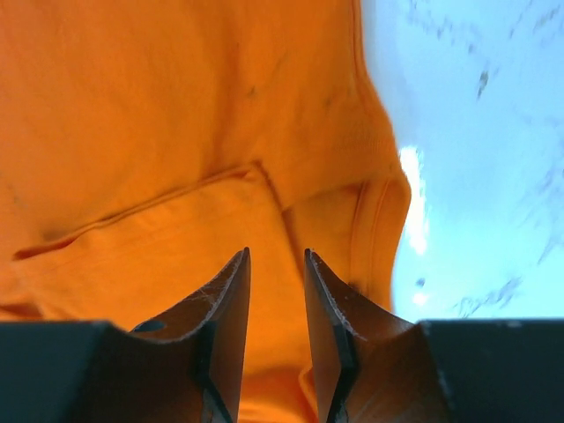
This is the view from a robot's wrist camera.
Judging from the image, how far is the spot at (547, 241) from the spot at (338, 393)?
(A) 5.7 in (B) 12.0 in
A
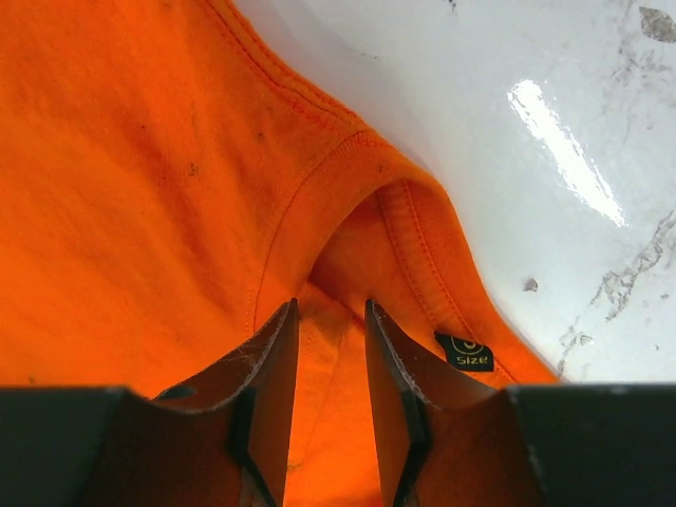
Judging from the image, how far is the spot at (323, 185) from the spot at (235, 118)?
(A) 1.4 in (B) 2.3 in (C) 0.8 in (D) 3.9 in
A
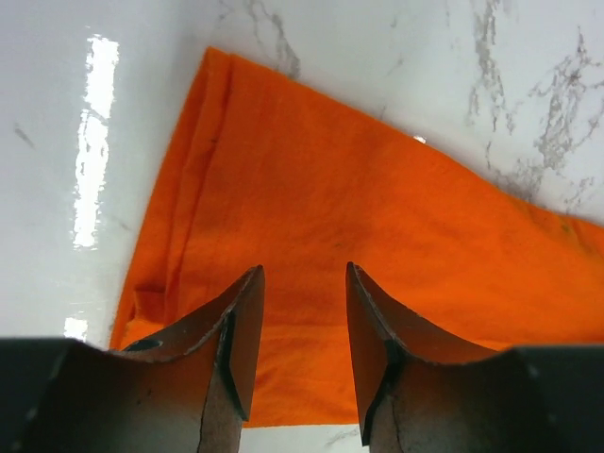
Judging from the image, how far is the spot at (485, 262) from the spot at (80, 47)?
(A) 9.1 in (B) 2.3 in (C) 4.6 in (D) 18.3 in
A
